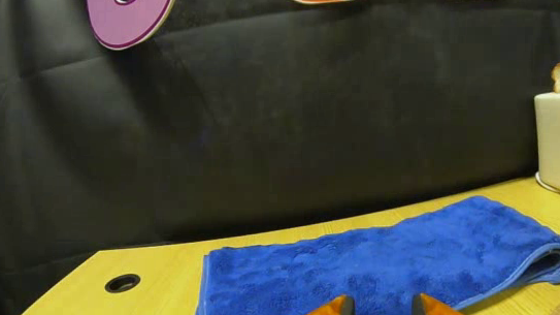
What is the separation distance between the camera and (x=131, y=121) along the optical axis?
1.496ft

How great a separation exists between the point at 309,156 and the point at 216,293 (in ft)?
0.82

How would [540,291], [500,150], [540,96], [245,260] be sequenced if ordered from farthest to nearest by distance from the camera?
[500,150] → [540,96] → [245,260] → [540,291]

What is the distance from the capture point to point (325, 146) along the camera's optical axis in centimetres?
44.6

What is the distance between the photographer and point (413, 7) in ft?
1.27

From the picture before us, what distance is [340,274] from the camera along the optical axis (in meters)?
0.25

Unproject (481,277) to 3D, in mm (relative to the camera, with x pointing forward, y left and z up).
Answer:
(201, -146, -107)

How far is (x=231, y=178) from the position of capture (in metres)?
0.47

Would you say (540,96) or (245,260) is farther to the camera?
(540,96)

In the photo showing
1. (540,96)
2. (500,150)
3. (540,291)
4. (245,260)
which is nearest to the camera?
(540,291)

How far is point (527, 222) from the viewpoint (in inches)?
9.23

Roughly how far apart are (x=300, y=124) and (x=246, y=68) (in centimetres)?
11.2

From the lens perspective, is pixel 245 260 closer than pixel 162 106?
Yes

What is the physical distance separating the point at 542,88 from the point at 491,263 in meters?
0.38

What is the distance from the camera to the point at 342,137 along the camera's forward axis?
1.447 feet

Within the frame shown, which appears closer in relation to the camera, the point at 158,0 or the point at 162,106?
the point at 158,0

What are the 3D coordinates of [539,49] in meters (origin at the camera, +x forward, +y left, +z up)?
(0.376, -0.396, 0.206)

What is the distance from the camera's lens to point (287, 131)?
44.4 cm

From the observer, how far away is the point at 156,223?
0.49 metres

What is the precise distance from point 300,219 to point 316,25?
0.31 m

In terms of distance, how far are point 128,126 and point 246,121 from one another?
0.611ft

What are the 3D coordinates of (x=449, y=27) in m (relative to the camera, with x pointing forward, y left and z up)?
(0.388, -0.226, 0.214)

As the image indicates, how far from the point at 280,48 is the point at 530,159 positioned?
17.28 inches
